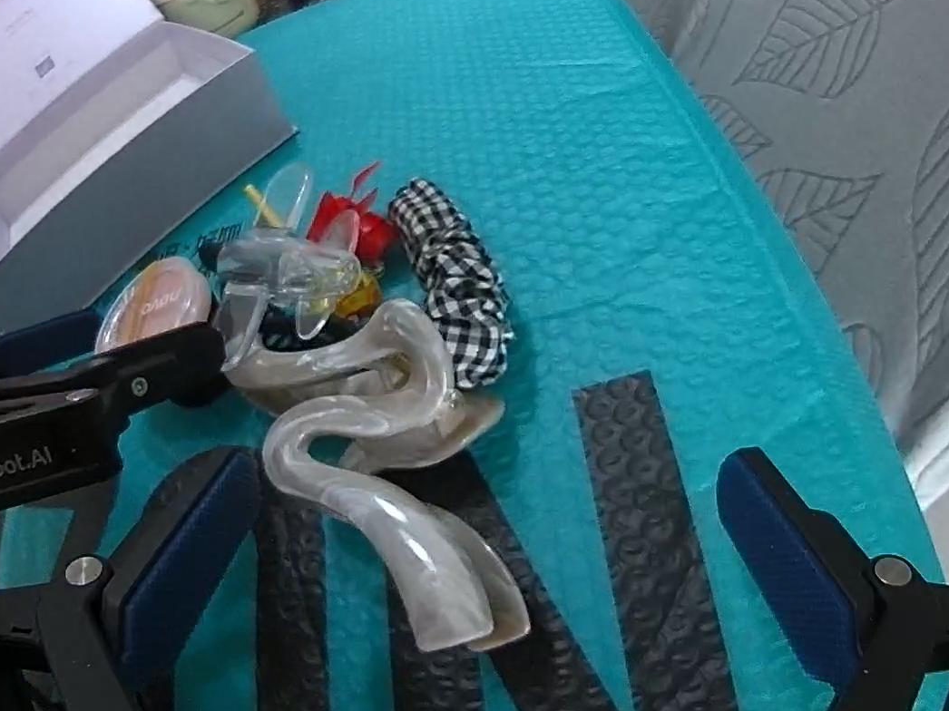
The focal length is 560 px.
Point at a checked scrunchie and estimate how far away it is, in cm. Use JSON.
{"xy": [455, 267], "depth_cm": 16.3}
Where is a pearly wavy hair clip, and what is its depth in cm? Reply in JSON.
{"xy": [391, 523], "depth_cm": 11.5}
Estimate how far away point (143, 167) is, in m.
0.243
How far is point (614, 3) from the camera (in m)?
0.291
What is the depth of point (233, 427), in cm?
18.1
